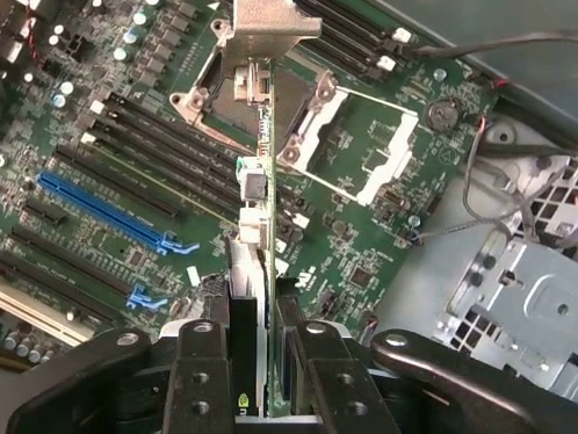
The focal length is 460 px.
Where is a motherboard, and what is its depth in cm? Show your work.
Position in the image: (98, 219)
Opposite edges: (6, 74), (395, 273)
Span in pixels = √((395 - 6)² + (273 - 74)²) = 437 px
Actual span ≈ 29.4 cm
Distance = focal length × actual span / span in pixels = 460 × 29.4 / 437 = 30.9 cm
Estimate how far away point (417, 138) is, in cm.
31.1
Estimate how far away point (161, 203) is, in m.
0.301
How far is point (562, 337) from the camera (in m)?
0.237
